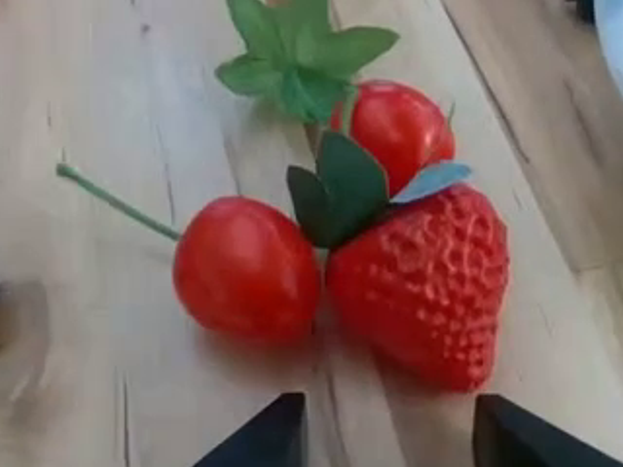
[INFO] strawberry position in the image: 429,285
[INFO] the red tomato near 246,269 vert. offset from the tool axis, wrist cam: 2.7 centimetres up
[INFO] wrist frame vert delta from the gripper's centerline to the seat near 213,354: not in view
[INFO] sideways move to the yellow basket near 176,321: no yellow basket in this image
